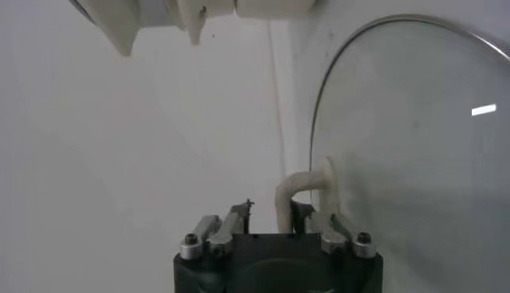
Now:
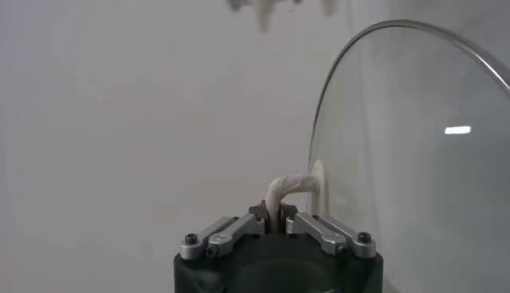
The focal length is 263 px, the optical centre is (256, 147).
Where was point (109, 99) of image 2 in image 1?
out of view
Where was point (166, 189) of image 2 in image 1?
[58, 224]
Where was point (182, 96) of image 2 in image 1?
[84, 120]
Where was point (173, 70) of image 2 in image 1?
[75, 91]
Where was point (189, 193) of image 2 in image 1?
[86, 227]
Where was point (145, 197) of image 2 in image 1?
[30, 234]
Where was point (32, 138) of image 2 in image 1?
out of view
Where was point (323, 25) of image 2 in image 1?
[236, 55]
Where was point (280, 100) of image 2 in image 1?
[191, 127]
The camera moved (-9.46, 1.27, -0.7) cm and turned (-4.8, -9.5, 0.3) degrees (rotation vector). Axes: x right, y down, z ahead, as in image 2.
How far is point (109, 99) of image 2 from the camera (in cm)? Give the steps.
Match in image 1: out of view, so can't triangulate
Depth: about 57.9 cm
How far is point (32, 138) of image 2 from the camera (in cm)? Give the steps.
Match in image 1: out of view, so can't triangulate
Depth: about 57.4 cm
